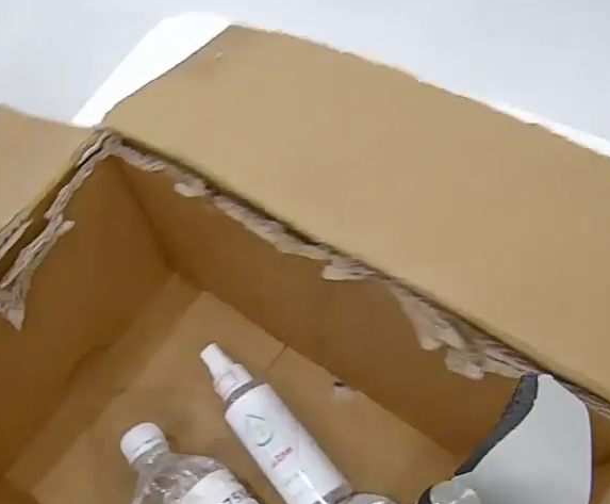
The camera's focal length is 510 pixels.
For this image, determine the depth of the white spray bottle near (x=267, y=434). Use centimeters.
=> 32 cm
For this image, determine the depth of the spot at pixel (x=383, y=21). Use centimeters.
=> 158 cm
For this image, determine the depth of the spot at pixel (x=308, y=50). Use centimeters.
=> 32 cm
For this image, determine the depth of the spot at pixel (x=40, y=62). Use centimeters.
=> 164 cm
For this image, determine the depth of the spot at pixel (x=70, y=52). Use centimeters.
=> 165 cm
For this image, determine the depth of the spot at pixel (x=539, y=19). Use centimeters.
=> 153 cm
